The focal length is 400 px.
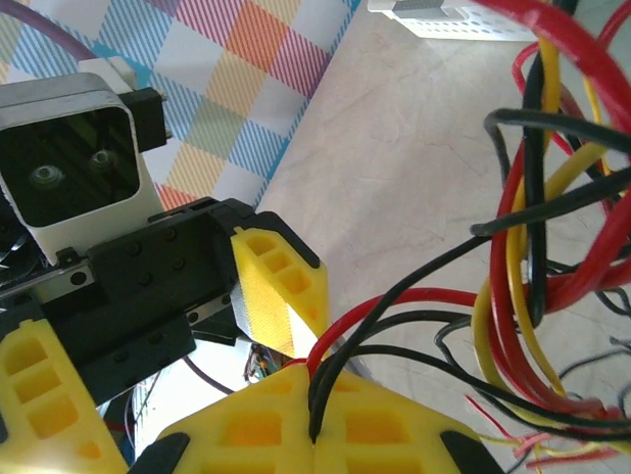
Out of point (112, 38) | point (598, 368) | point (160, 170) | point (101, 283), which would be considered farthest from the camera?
point (160, 170)

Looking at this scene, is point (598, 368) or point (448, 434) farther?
point (598, 368)

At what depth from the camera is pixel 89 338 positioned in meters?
0.16

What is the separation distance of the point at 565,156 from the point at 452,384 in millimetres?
198

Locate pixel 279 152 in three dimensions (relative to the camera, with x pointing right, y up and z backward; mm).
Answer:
(-71, 166, -788)

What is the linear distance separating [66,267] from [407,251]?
1.046ft

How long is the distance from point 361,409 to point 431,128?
0.41 metres

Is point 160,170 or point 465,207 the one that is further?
point 160,170

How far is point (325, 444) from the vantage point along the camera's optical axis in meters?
0.06

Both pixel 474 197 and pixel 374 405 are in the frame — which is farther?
pixel 474 197

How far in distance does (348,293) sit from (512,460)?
0.23 metres

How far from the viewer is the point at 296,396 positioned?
0.249 feet

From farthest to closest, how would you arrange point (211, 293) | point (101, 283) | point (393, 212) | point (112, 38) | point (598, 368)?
point (112, 38), point (393, 212), point (598, 368), point (211, 293), point (101, 283)

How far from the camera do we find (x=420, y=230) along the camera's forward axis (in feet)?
1.33

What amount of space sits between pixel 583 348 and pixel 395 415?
0.820ft

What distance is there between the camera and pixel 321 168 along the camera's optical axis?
606 mm

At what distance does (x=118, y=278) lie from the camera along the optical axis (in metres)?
0.16

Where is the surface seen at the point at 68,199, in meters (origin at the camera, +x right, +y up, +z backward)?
(-0.089, 0.013, -0.141)

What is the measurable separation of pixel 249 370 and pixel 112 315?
43.9 centimetres

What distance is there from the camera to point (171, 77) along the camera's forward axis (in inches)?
25.78

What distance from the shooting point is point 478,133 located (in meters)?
0.38

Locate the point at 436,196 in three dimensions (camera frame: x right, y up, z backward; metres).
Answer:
(0.120, 0.040, -0.402)

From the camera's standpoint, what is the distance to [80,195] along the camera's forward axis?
0.14m
